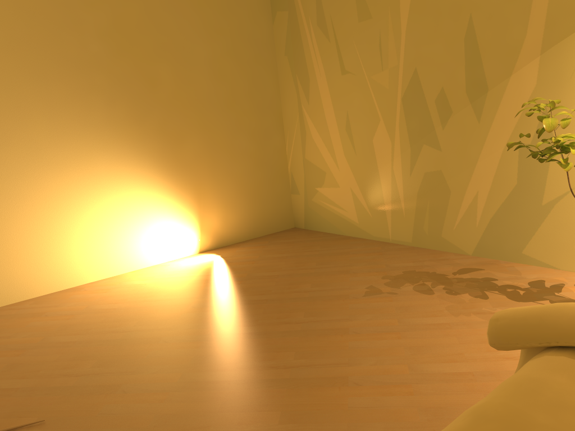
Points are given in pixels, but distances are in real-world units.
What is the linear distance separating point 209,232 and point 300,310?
1.50 meters

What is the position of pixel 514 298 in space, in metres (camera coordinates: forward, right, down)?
(2.16, 0.98, 0.36)

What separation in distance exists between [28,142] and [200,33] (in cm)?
135

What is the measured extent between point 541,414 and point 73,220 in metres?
2.89

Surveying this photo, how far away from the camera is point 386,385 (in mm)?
1577

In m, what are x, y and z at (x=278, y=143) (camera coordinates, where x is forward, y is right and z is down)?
(3.92, -0.07, -0.56)

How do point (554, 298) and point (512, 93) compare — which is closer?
point (554, 298)

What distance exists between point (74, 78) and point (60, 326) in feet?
4.84

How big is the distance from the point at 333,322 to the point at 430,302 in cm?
46

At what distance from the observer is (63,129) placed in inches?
116

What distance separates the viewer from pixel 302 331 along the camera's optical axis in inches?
80.8

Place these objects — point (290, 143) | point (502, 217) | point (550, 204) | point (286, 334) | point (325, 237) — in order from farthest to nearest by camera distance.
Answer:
point (290, 143)
point (325, 237)
point (502, 217)
point (550, 204)
point (286, 334)

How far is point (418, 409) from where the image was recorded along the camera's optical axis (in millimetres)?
1433

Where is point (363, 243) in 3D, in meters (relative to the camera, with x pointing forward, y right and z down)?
(3.35, 0.51, 0.19)

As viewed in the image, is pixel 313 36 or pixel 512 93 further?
pixel 313 36

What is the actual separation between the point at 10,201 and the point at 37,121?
0.48 m

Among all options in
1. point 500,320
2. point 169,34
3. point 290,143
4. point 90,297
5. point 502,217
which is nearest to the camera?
point 500,320

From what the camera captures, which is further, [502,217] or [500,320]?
[502,217]

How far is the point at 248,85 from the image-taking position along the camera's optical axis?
12.2 feet

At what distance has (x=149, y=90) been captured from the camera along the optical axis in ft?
10.7

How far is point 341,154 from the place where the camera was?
11.5 feet

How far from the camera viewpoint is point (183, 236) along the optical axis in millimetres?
3486

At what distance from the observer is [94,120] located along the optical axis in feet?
10.0
